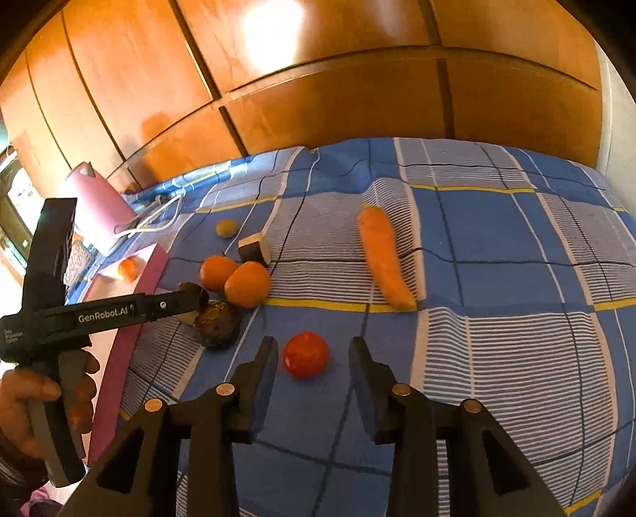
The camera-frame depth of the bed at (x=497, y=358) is 117 mm.
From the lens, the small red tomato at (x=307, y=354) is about 143 mm away.
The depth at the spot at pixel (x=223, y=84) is 326 mm.
